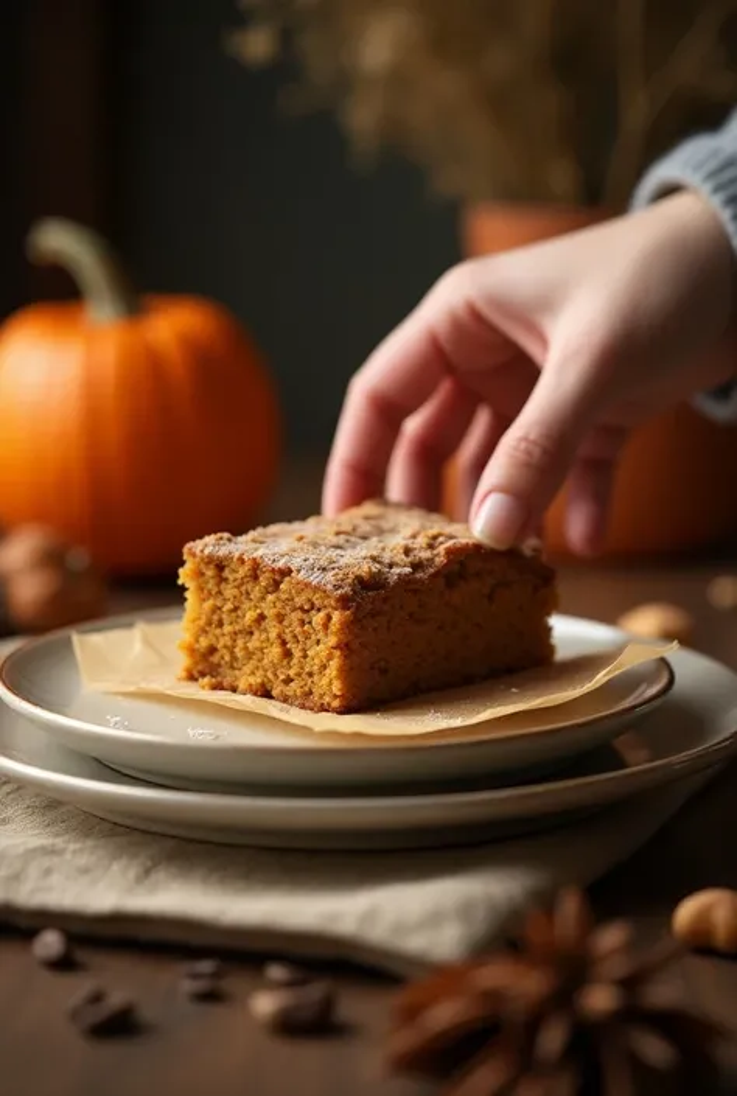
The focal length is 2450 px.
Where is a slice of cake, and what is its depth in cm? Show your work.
Location: (361, 608)
Endpoints: (187, 614), (554, 602)
Span in pixels = sqrt((554 - 187)**2 + (614 - 602)**2) = 367 px
Actual span ~ 9.3 cm
Depth = focal length * actual span / span in pixels = 2450 * 9.3 / 367 = 62.1 cm
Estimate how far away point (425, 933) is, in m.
0.511
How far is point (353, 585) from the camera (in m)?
0.596
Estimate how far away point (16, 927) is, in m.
0.538
